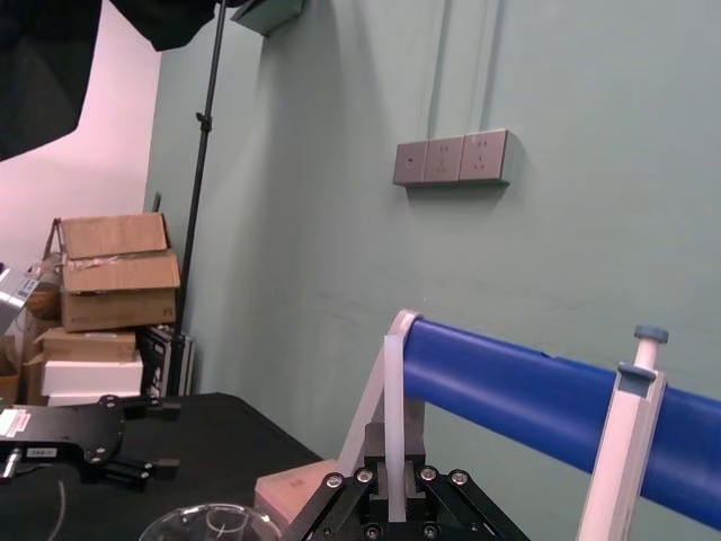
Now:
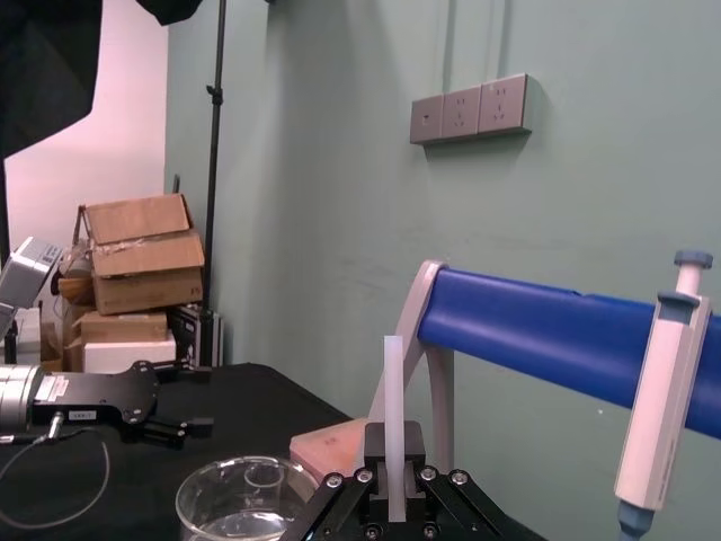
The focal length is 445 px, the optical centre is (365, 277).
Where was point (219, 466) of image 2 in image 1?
[182, 512]
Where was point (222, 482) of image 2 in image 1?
[184, 530]
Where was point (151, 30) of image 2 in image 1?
[144, 51]
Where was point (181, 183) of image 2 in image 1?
[162, 201]
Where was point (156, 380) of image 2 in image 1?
[122, 416]
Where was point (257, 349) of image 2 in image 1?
[227, 376]
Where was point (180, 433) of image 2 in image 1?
[144, 475]
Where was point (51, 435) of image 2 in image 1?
[6, 474]
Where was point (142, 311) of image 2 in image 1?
[110, 330]
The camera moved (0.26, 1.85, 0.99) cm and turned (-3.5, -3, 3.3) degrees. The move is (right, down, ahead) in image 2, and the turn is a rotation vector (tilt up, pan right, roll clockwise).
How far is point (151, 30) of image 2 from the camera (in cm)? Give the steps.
Match in image 1: (144, 51)
Lens distortion: small
Corrected for the turn = (144, 51) rotated by (3.5, 3, -3.3) degrees = (152, 35)
Disparity in y = 35 − 30 = 5 px, too small to triangulate
Depth ≈ 239.6 cm
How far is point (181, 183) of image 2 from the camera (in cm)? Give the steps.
Match in image 1: (162, 201)
Lens distortion: small
Corrected for the turn = (162, 201) rotated by (3.5, 3, -3.3) degrees = (183, 186)
Disparity in y = 186 − 183 = 3 px, too small to triangulate
Depth ≈ 231.7 cm
